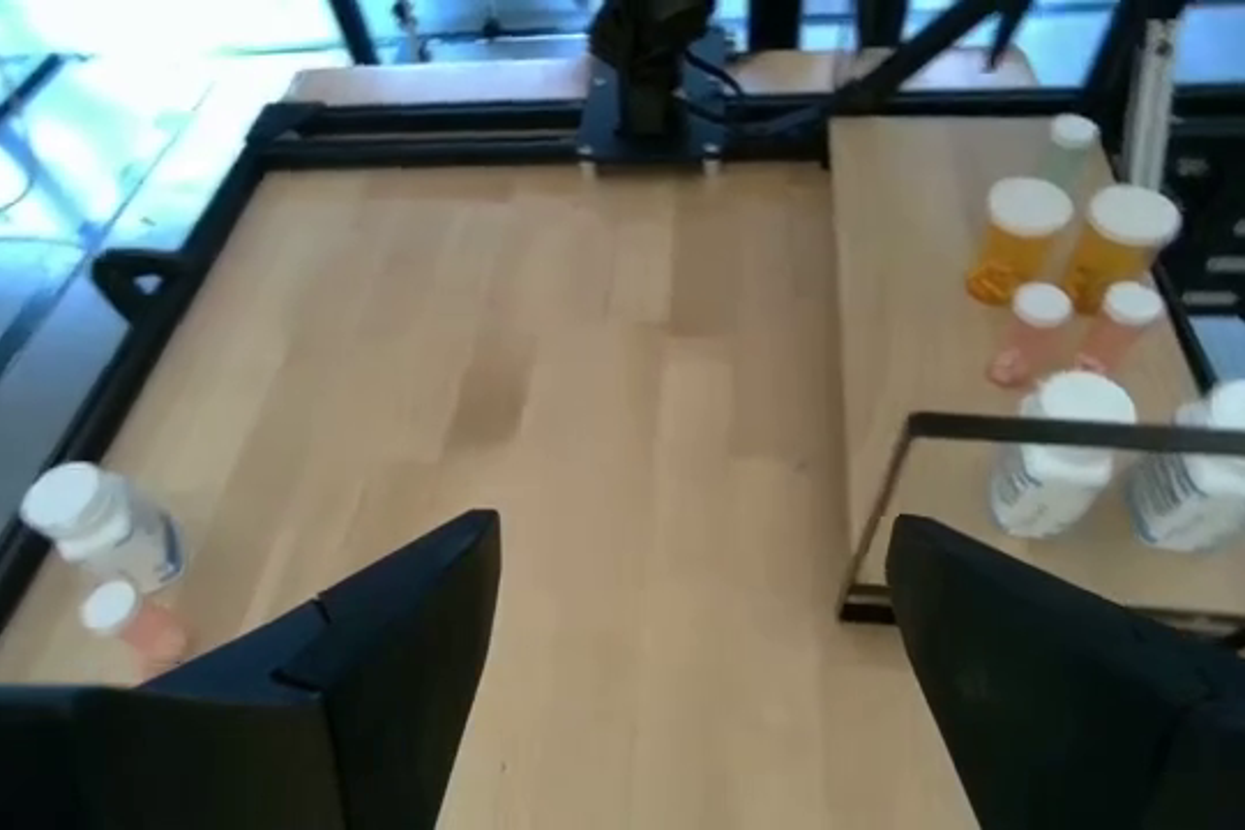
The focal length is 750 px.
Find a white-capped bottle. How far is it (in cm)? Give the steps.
Pixel: (86, 508)
Edges: (45, 475), (168, 582)
Span in the image = sqrt((168 - 45)**2 + (582 - 475)**2) = 163 px
Physical span ~ 9.0 cm
Depth = focal length * physical span / span in the image = 750 * 9.0 / 163 = 41.4 cm
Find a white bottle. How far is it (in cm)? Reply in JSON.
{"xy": [1050, 480], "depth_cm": 33.8}
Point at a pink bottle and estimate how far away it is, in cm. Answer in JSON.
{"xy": [1040, 300], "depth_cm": 39.1}
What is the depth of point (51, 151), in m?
2.37
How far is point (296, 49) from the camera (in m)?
2.57
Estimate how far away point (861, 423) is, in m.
0.43
